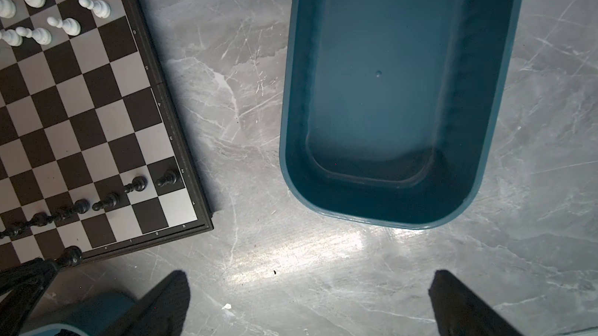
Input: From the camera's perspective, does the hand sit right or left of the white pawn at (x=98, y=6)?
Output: right
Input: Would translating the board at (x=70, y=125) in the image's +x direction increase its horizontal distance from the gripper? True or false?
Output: false
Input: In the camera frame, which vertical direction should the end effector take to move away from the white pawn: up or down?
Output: down
